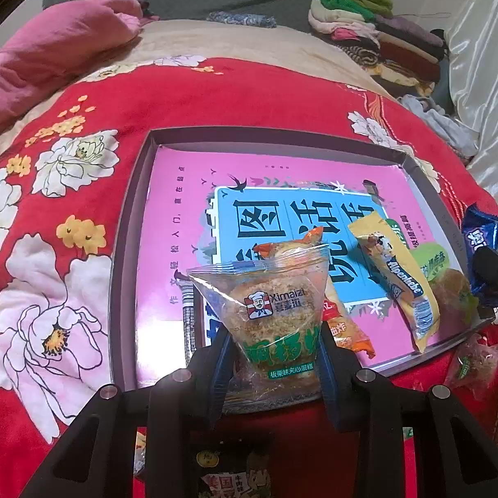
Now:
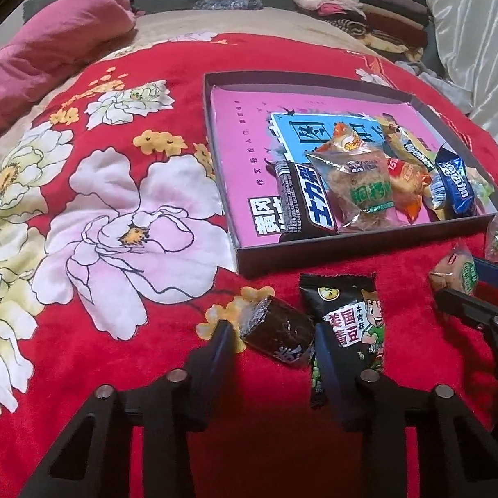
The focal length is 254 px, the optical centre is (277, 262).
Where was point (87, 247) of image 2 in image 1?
[20, 343]
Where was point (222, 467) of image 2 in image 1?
out of view
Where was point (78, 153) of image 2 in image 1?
[17, 227]
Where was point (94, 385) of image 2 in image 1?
[37, 458]
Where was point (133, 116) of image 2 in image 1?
[66, 189]
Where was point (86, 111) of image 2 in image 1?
[36, 164]
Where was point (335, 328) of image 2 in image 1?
[212, 488]
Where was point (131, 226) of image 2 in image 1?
[55, 326]
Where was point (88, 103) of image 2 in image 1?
[41, 152]
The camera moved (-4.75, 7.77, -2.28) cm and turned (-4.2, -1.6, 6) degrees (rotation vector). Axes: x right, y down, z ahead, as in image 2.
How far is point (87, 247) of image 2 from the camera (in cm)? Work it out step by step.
Match in image 1: (20, 343)
Lens distortion: too large to triangulate
Estimated depth ≈ 13.0 cm
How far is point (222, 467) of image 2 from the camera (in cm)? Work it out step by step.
Match in image 1: out of view, so can't triangulate
Estimated depth ≈ 9.2 cm
